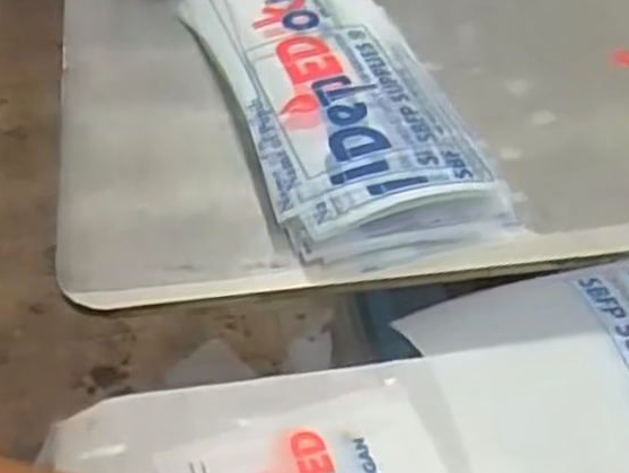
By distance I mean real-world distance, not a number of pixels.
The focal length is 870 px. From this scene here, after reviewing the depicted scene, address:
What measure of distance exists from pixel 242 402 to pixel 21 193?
4.413 feet

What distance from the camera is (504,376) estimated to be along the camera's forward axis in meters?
0.416

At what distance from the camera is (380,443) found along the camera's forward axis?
1.263ft

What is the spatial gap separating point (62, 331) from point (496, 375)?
3.657 ft

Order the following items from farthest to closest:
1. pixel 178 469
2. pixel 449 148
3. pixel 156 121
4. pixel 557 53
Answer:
pixel 557 53, pixel 156 121, pixel 449 148, pixel 178 469

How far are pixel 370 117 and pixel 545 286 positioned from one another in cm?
13.3

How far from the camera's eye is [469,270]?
464 millimetres

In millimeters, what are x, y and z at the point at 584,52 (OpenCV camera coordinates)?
(190, -130, 614)

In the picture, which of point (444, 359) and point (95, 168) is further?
point (95, 168)

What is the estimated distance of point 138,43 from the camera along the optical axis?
0.609 meters

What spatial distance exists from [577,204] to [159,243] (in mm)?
236

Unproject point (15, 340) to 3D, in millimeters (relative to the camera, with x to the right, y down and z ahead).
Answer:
(-483, 167, 1402)

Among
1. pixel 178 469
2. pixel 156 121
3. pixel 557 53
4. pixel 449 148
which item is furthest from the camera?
pixel 557 53

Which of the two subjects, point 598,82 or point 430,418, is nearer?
point 430,418

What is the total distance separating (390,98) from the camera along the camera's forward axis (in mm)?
513

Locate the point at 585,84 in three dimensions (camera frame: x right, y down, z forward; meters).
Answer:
(0.182, -0.102, 0.587)

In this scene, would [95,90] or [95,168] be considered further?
[95,90]

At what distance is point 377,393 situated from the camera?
1.326 ft

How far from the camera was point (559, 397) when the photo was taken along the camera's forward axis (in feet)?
1.341

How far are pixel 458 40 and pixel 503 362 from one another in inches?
11.14

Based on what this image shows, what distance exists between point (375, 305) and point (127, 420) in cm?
22.7

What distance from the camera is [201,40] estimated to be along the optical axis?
586mm

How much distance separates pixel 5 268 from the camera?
148.3 cm
